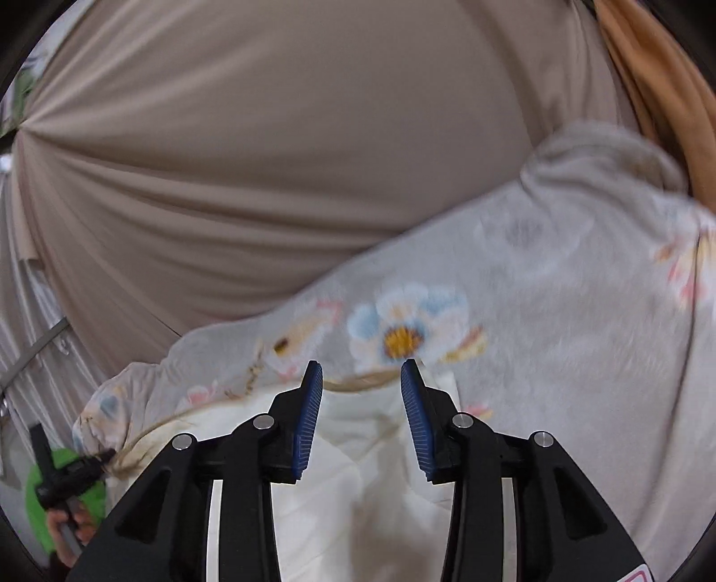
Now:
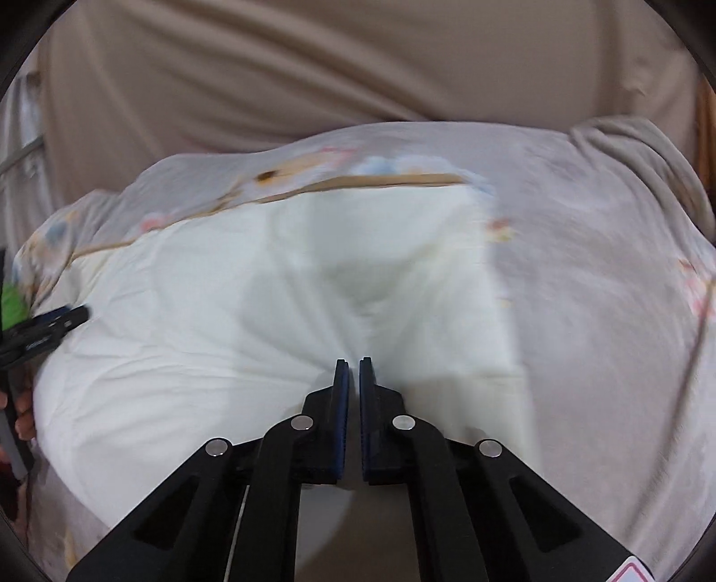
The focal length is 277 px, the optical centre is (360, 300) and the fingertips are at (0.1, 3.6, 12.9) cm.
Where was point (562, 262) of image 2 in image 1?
[535, 347]
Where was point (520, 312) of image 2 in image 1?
[500, 418]
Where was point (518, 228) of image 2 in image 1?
[491, 332]
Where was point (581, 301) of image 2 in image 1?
[556, 380]
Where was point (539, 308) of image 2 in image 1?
[516, 406]
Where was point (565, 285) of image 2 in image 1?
[540, 371]
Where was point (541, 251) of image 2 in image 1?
[514, 347]
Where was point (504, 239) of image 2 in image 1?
[480, 350]
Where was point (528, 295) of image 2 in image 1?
[507, 398]
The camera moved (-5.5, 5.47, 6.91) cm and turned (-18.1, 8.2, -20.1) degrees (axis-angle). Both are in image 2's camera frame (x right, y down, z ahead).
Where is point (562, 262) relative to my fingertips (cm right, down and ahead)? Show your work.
Match in image 1: (535, 347)
Lens distortion: too large to triangulate
Estimated depth ≈ 19.7 cm
Right of the camera ≈ 18.0 cm
Down from the camera ≈ -3.5 cm
Offset = (right, down, depth) - fingertips = (18.0, -3.5, 19.7) - (0.1, 3.6, 12.9) = (17.9, -7.1, 6.8) cm
If I closed now, would that point be between the fingertips? no
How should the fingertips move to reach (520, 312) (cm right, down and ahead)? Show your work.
Match in image 1: (500, 418)
Lens distortion: significant, but it mostly cancels in the depth
Corrected for the turn = (500, 418) rotated by (18.1, -8.2, 20.1) degrees = (416, 350)
Disparity in x = 416 - 520 = -104 px
Pixels from centre = 416 - 360 = 56 px
Depth = (focal length * move right - pixels from centre * move ahead) / disparity = (277 * (-5.5) - 56 * 6.91) / (-104) = (-1523.5 - 386.96) / (-104) = -1910.46 / (-104) = 18.4 cm
Right of the camera ≈ 12.0 cm
Down from the camera ≈ 0.9 cm
Offset = (right, down, depth) - fingertips = (12.0, 0.9, 18.4) - (0.1, 3.6, 12.9) = (11.9, -2.7, 5.5) cm
If I closed now, would that point be between the fingertips? no
